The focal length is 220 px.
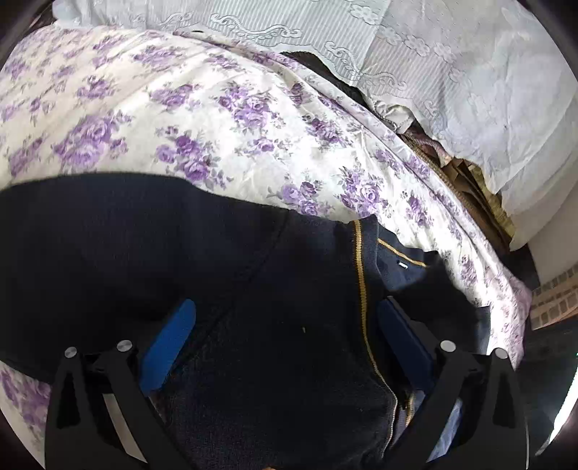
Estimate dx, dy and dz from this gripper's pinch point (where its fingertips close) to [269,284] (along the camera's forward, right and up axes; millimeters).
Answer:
(6, -10, 6)

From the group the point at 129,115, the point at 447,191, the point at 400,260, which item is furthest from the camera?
the point at 447,191

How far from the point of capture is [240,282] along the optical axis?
0.424ft

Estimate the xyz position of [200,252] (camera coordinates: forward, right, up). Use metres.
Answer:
(0.122, -0.050, -0.009)

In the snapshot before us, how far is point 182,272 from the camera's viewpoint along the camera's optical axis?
0.113 meters

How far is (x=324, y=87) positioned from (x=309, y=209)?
0.699ft

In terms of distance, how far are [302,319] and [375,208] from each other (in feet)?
0.529

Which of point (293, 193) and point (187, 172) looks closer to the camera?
point (187, 172)

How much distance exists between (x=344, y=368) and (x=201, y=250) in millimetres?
119

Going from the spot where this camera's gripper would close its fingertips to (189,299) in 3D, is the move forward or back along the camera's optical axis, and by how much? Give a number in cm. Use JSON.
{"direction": "back", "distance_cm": 2.7}

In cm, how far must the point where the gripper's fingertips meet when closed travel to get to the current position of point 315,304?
2.5

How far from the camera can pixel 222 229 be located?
13.7 centimetres

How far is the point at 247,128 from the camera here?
0.628 ft

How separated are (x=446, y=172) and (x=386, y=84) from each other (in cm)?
29.2

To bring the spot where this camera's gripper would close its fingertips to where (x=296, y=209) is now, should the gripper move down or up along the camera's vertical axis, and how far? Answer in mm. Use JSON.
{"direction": "up", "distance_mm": 58}

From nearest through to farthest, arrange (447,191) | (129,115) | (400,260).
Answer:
(129,115) < (400,260) < (447,191)

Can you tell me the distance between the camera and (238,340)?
114 millimetres

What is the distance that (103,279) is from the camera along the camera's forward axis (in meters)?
0.085

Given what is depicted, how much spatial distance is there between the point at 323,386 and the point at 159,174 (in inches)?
6.82

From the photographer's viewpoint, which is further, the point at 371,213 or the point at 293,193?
the point at 371,213

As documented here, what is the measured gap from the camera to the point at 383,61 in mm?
293

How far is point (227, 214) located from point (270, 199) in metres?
0.046

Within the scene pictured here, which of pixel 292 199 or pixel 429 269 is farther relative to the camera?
pixel 429 269

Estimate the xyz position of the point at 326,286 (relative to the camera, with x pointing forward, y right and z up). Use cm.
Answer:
(15.2, 2.8, -3.4)

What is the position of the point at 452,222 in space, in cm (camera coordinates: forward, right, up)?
(28.7, 27.2, 2.5)

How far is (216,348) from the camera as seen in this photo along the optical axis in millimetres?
109

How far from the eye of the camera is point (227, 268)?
0.128m
